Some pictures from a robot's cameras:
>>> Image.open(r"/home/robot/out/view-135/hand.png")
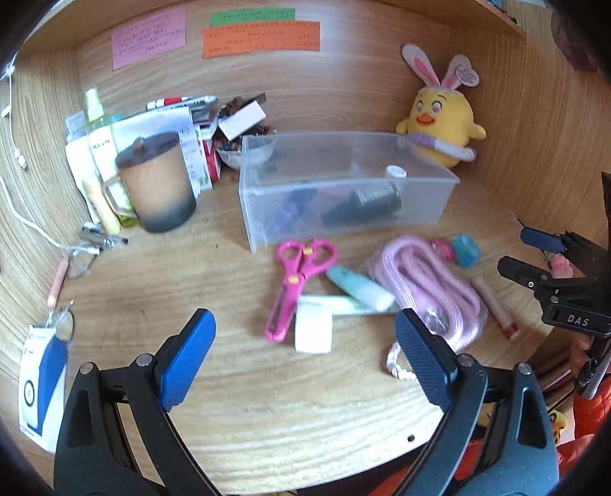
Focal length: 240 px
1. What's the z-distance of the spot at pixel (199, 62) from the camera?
11.1 inches
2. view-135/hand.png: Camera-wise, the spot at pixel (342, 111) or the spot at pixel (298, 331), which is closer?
The spot at pixel (298, 331)
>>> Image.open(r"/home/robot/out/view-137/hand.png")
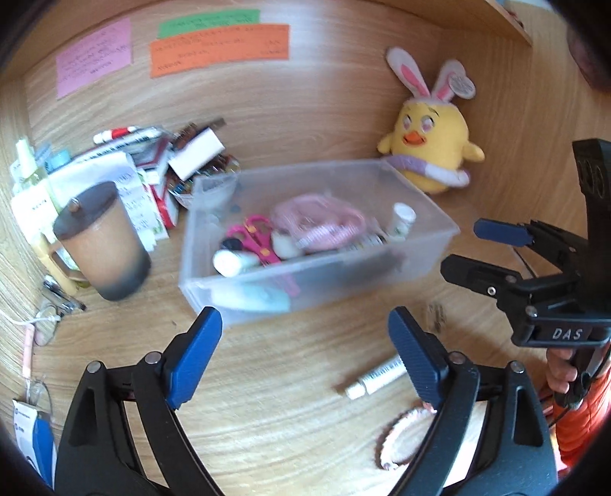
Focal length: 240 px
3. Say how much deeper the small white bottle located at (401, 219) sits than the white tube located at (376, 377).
3.7 inches
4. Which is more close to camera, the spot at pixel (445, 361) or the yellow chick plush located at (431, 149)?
The spot at pixel (445, 361)
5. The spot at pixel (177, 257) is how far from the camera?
10.4 inches
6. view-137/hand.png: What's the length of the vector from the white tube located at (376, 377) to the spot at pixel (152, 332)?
8.4 inches
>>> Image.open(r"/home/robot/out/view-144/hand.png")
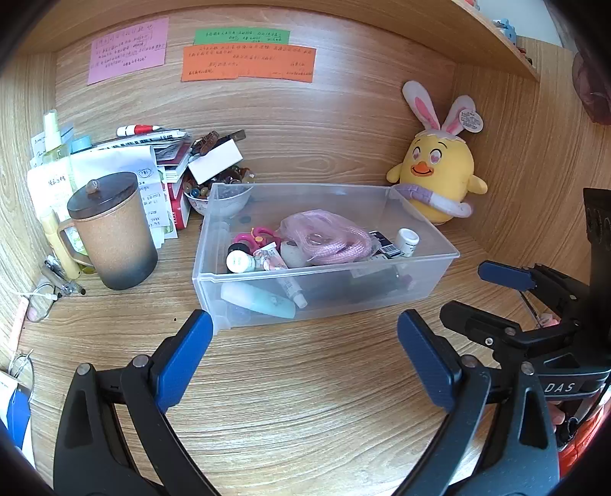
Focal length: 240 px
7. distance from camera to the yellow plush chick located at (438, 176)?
13.2 inches
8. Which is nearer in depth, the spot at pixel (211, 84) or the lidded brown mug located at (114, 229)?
The lidded brown mug located at (114, 229)
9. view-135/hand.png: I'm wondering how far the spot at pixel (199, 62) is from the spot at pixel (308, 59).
7.8 inches
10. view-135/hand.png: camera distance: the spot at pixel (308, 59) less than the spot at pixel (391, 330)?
No
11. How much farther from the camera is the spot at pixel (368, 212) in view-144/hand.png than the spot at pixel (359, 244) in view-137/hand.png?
5.3 inches
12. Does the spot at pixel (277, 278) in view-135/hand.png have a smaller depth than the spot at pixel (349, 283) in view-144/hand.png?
No
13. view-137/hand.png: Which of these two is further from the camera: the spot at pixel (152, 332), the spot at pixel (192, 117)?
The spot at pixel (192, 117)
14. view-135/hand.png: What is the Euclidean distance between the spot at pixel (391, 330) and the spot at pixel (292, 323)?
3.4 inches
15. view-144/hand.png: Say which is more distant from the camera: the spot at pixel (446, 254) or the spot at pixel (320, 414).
The spot at pixel (446, 254)
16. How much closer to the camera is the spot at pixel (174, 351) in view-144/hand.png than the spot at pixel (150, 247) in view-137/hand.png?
7.8 inches
